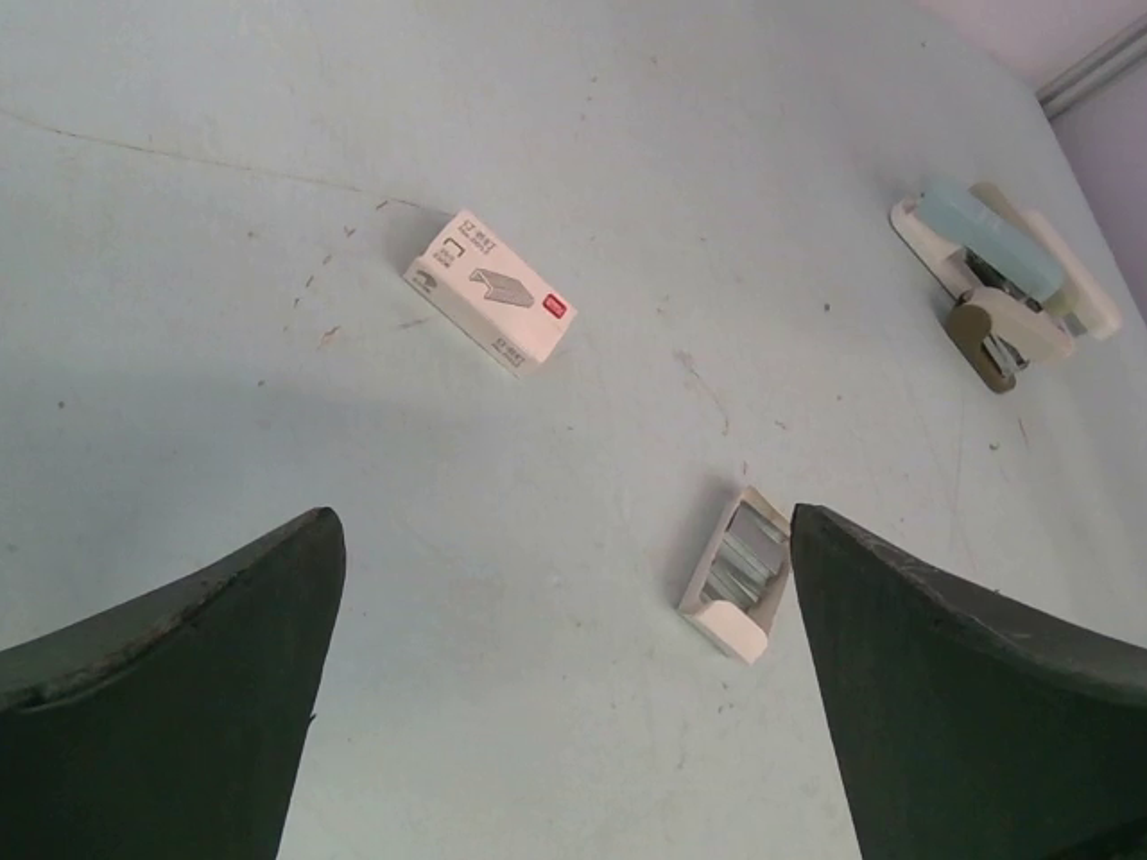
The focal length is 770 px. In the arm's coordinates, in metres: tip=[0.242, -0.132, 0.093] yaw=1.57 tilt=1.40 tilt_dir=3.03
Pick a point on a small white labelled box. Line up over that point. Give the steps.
Small white labelled box: pixel (472, 276)
Where the gripper would land: (395, 622)
Offset right in the image ≈ 0.007 m
Offset up in the image ≈ 0.112 m
Image right, in the arm's axes = (cos(yaw), sin(yaw)) = (cos(1.57), sin(1.57)) = (0.001, 1.000)
Image up, in the arm's axes = (-sin(yaw), cos(yaw)) = (-1.000, 0.001)
Move = offset right × image right + offset up × image up = 0.007 × (0.001, 1.000) + 0.112 × (-1.000, 0.001) = (-0.112, 0.007) m
Goal = tip + move = (0.242, -0.132) + (-0.112, 0.007) = (0.130, -0.125) m
Distance to move = √((-0.112)² + 0.007²) = 0.112 m
Lined up before the move (within 0.02 m)? 0.112 ≥ 0.02, so no
